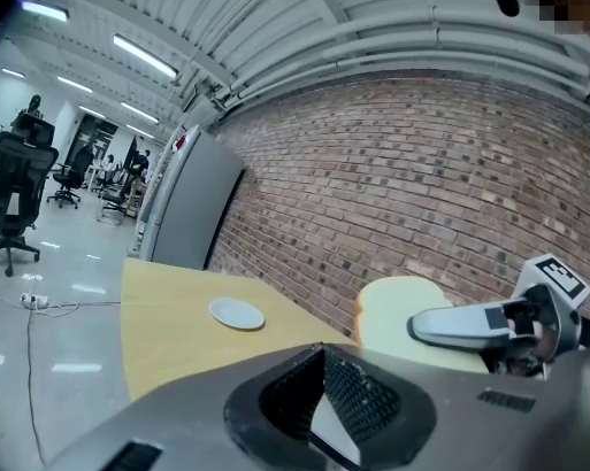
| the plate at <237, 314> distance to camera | 0.5 m |
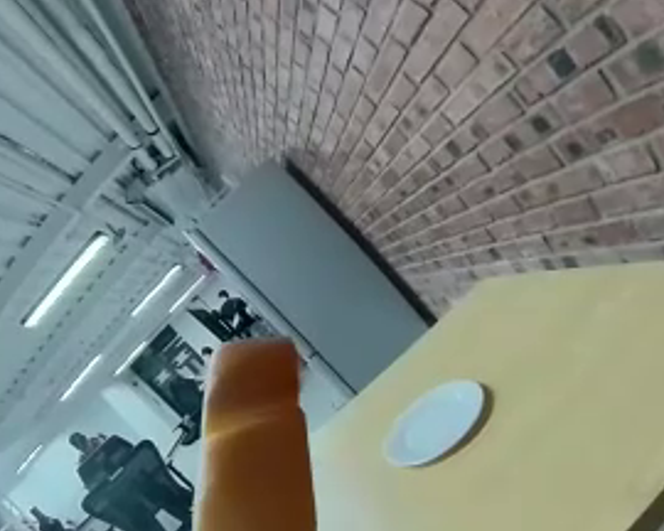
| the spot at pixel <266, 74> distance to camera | 1.3 m |
